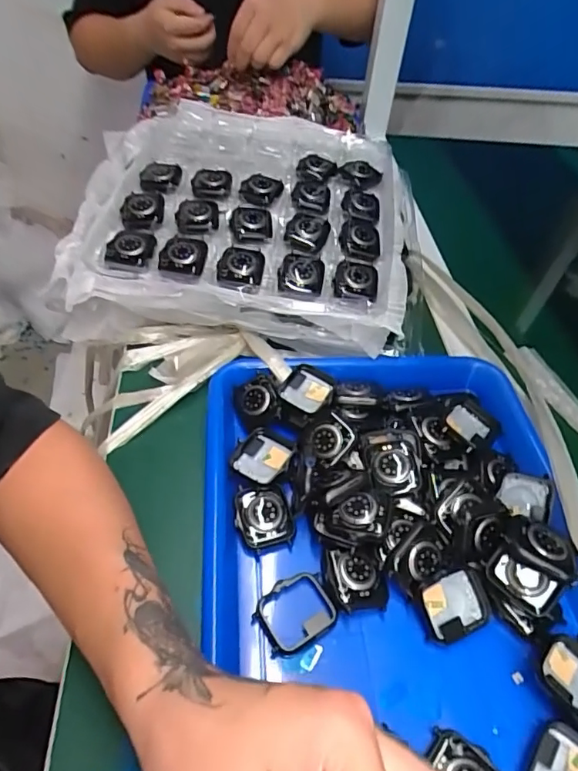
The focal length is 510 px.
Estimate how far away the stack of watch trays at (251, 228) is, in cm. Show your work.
Endpoints: (58, 244), (403, 244)
Physical size ~ 36.9 cm
Size in the image = 403 - 58 = 345 px
Depth = focal length * physical size / size in the image = 510 * 36.9 / 345 = 54.5 cm
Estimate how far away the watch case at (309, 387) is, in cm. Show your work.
Endpoints: (288, 376), (326, 404)
Physical size ~ 3.8 cm
Size in the image = sqrt((326 - 288)**2 + (404 - 376)**2) = 47 px
Depth = focal length * physical size / size in the image = 510 * 3.8 / 47 = 41.2 cm
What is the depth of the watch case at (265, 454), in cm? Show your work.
Endpoints: (238, 446), (285, 471)
Physical size ~ 3.9 cm
Size in the image = sqrt((285 - 238)**2 + (471 - 446)**2) = 53 px
Depth = focal length * physical size / size in the image = 510 * 3.9 / 53 = 37.5 cm
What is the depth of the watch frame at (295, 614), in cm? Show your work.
Endpoints: (263, 633), (327, 593)
Physical size ~ 4.6 cm
Size in the image = sqrt((327 - 263)**2 + (633 - 593)**2) = 75 px
Depth = focal length * physical size / size in the image = 510 * 4.6 / 75 = 31.3 cm
